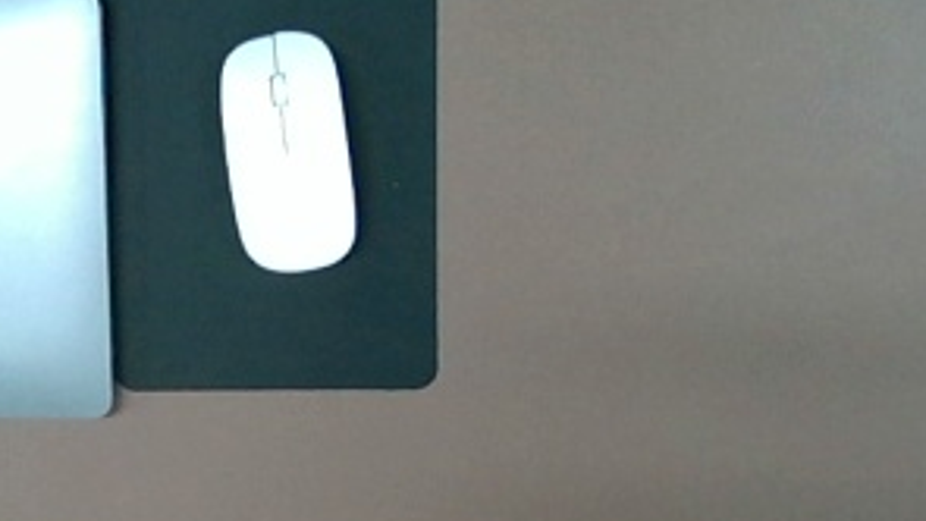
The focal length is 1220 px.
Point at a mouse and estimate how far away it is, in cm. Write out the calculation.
Position in the image: (280, 76)
Edges: (272, 32), (302, 272)
Apparent span = √((302 − 272)² + (272 − 32)²) = 242 px
True span ≈ 11.4 cm
Depth = focal length × true span / apparent span = 1220 × 11.4 / 242 = 57.5 cm
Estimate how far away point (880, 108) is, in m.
0.58
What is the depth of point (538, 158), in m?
0.59
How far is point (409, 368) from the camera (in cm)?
61.3
